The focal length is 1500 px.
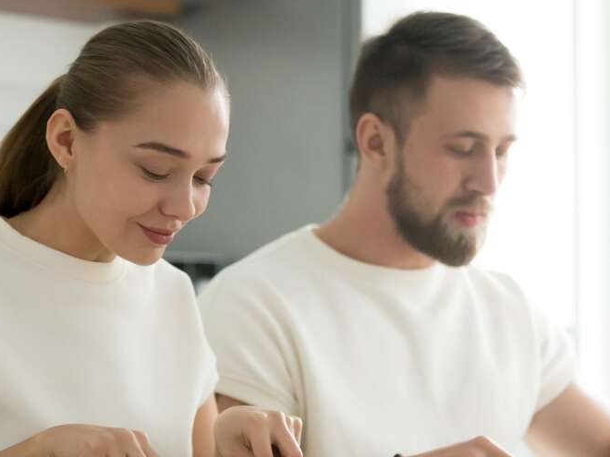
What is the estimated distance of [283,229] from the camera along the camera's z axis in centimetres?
381

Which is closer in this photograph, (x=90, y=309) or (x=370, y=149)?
(x=90, y=309)

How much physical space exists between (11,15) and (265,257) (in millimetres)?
2113

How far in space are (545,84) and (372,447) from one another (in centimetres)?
158

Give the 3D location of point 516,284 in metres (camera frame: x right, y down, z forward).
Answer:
(0.36, 0.10, 2.53)

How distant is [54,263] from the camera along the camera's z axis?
1866 millimetres

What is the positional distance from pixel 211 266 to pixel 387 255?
168cm

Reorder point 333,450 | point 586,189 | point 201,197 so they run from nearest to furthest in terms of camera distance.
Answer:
point 201,197, point 333,450, point 586,189

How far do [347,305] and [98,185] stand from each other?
0.66 m

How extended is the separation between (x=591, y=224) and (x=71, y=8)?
5.29 ft

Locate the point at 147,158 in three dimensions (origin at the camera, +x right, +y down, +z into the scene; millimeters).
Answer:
(-180, -80, 1727)

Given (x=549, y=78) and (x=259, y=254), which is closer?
(x=259, y=254)

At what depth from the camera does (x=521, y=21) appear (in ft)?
11.7

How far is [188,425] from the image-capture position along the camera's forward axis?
193 cm

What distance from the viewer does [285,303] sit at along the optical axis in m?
2.25

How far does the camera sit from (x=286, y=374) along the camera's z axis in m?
2.21

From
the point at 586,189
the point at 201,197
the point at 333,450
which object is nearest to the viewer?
the point at 201,197

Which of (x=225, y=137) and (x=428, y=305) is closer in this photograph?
(x=225, y=137)

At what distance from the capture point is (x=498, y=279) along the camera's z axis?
253 centimetres

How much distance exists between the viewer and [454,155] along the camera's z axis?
2363 mm

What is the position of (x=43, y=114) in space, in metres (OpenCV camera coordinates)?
(-0.33, -0.15, 1.95)

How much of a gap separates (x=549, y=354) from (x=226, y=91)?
0.91 meters

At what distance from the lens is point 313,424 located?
220 cm
